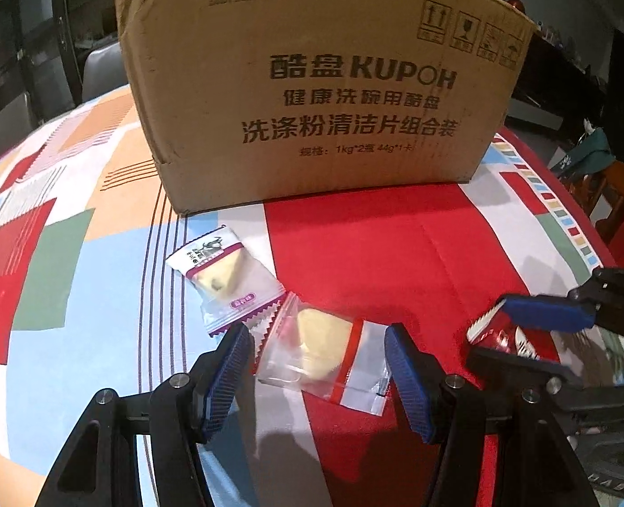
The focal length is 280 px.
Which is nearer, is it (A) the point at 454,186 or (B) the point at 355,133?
(B) the point at 355,133

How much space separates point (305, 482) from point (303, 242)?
12.7 cm

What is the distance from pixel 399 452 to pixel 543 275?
164mm

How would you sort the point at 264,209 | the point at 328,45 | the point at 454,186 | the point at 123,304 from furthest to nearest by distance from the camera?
the point at 454,186 > the point at 264,209 > the point at 123,304 > the point at 328,45

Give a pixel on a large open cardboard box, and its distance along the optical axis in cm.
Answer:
[320,84], 11.5 cm

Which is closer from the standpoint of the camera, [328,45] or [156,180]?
[328,45]

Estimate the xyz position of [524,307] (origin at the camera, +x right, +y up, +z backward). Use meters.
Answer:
(0.111, -0.028, -0.111)

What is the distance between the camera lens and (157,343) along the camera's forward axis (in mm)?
119

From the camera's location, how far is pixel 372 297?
140 mm

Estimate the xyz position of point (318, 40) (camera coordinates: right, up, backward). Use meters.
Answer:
(0.002, 0.095, -0.096)

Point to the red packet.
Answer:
(495, 334)

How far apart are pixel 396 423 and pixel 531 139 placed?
3223mm

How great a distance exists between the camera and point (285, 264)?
15.0 centimetres

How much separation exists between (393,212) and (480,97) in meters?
0.102

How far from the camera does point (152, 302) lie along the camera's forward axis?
0.433 feet

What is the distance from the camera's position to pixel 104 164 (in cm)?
21.3

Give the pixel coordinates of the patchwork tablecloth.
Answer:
(52,245)

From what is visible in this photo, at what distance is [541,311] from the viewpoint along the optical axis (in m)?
0.102

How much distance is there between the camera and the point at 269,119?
0.414 feet

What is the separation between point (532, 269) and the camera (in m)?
0.154
